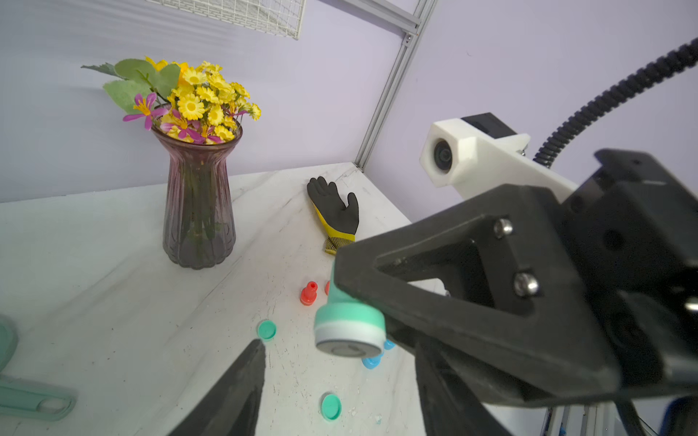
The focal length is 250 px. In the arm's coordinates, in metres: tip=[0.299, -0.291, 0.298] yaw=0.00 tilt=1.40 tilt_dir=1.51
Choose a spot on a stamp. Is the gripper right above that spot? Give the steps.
Stamp: pixel (349, 328)
Where the gripper would land: (343, 353)
Error right in the image: about -0.004 m
Error up in the image: about -0.001 m
Image right, in the arm's axes = (cos(yaw), sin(yaw)) = (cos(0.00), sin(0.00)) = (1.000, 0.000)
Image up, in the arm's axes = (-sin(yaw), cos(yaw)) = (0.000, 1.000)
Move = error right * image right + error up * image up = -0.004 * (1.000, 0.000) + (-0.001) * (0.000, 1.000) = (-0.004, -0.001) m
Goal = tip + move = (0.299, -0.291) + (-0.004, -0.001) = (0.295, -0.292) m
Length of the move = sqrt((-0.004)^2 + (-0.001)^2) = 0.004 m
Lined up (within 0.02 m)? 0.004 < 0.02, so yes
